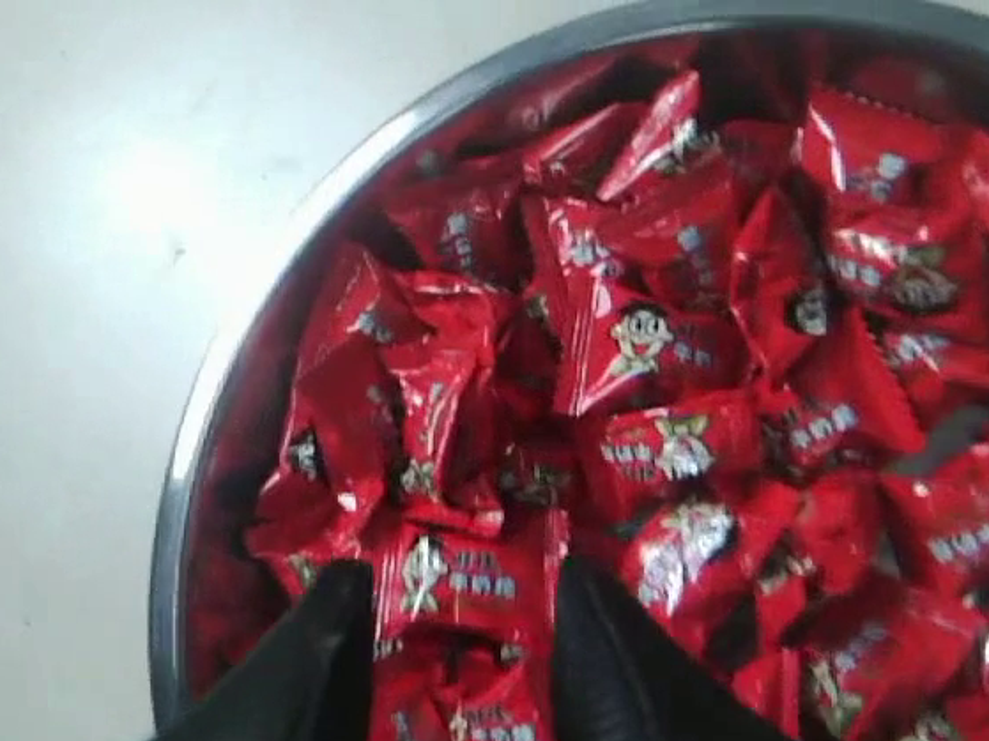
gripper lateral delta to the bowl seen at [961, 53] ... 0.091 m right.
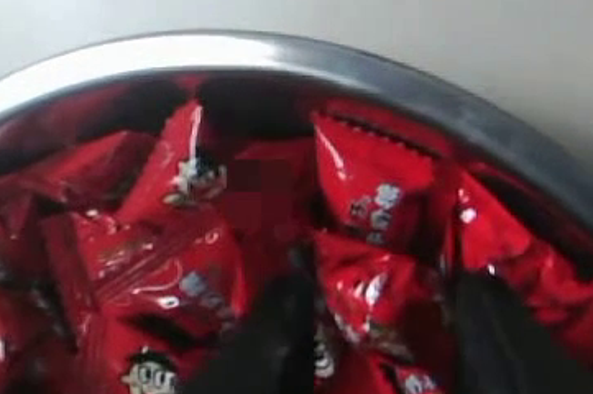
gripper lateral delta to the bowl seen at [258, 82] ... 0.024 m left.
